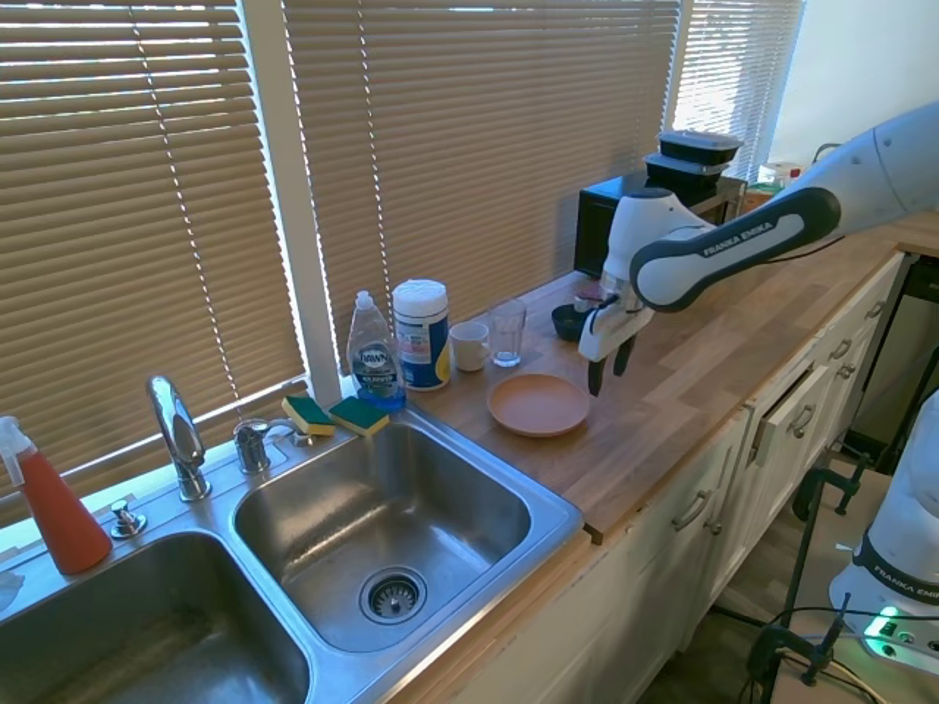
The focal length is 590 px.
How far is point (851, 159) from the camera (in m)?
0.661
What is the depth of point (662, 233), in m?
0.867
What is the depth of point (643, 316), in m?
1.021
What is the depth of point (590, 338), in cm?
92.5
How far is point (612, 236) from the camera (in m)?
0.901
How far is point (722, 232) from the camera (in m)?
0.726
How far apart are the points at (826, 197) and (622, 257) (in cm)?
28.9
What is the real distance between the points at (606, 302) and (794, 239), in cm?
28.9
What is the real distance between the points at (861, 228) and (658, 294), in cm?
23.8
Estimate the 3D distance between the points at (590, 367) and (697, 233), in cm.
28.5
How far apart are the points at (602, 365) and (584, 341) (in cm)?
8.2
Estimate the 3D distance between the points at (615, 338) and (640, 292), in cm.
17.1
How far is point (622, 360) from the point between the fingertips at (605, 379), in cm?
4.9
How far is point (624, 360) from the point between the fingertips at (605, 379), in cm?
5.0
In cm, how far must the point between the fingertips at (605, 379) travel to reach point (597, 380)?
6.0
